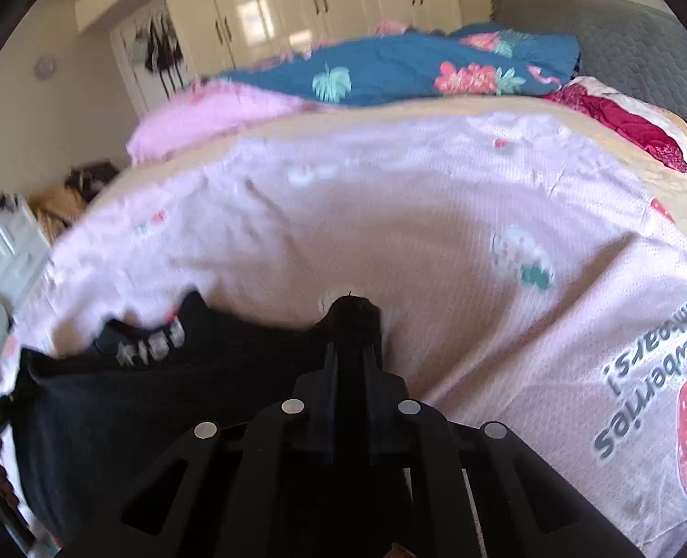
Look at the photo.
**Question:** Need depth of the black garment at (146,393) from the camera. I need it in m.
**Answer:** 0.157 meters

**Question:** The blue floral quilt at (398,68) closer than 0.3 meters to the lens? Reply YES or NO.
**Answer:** NO

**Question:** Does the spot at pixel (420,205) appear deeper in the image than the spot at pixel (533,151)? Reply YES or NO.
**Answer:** NO

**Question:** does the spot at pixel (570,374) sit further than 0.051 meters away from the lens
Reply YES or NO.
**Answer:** YES

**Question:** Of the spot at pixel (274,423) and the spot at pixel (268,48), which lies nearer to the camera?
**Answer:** the spot at pixel (274,423)

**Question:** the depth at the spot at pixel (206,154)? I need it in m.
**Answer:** 0.651 meters

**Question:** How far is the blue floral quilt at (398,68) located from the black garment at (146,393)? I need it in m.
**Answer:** 0.808 meters

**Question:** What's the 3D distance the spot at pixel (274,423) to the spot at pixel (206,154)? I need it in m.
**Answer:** 0.782 meters

